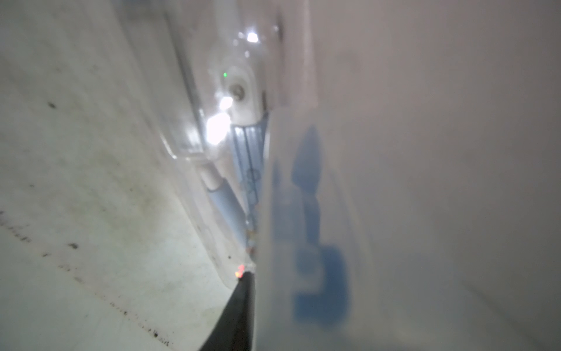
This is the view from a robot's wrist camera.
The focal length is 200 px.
sensor-to-pixel (247,300) distance:
3.0 in.
estimated depth of pixel (242,268):
4.7 in.
camera range to pixel (300,302):
2.9 in.
pixel (256,281) depth estimate:
2.8 in.
camera-to-pixel (250,280) distance:
3.4 in.
pixel (256,333) z-depth:
2.6 in.
